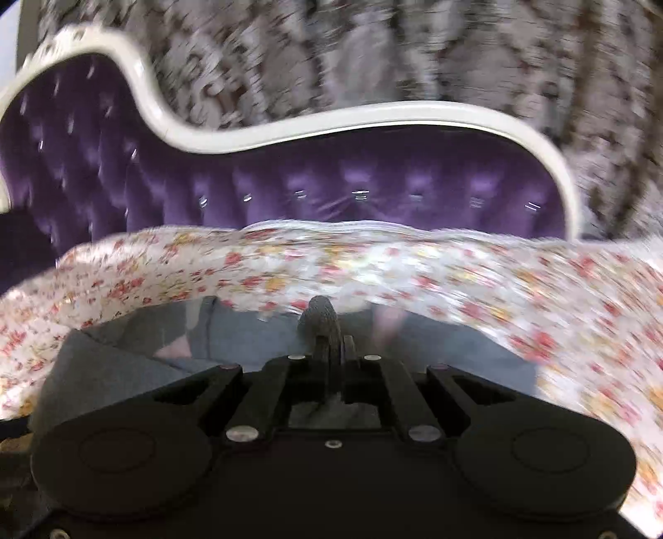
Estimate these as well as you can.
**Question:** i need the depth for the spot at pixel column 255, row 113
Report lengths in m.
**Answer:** About 0.485 m.

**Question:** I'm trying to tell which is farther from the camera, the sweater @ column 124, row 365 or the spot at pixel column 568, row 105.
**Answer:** The spot at pixel column 568, row 105 lies farther out.

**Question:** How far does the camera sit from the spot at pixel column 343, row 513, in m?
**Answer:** The spot at pixel column 343, row 513 sits about 0.037 m away.

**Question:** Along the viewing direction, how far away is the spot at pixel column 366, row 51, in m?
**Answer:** I'd estimate 0.364 m.

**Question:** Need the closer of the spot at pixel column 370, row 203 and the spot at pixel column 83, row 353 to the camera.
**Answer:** The nearer one is the spot at pixel column 83, row 353.

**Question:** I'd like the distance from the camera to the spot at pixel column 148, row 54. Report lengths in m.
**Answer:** The spot at pixel column 148, row 54 sits about 0.418 m away.

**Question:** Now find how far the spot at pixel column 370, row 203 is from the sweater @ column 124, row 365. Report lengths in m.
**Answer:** About 0.371 m.

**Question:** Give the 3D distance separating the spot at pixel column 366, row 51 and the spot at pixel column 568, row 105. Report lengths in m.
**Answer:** Roughly 0.347 m.

